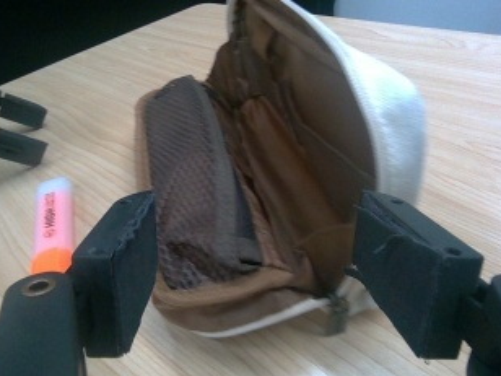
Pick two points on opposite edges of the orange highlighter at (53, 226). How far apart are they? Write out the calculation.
Real span ≈ 2.3 cm
Endpoints: (36, 226), (72, 226)
Span in pixels = 72 - 36 = 36 px
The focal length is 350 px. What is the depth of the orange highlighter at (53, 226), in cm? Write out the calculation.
Depth = focal length × real span / span in pixels = 350 × 2.3 / 36 = 22.4 cm
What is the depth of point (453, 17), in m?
1.48
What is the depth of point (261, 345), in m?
0.17
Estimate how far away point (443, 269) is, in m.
0.07
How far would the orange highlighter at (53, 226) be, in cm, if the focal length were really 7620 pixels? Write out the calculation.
Depth = focal length × real span / span in pixels = 7620 × 2.3 / 36 = 486.8 cm
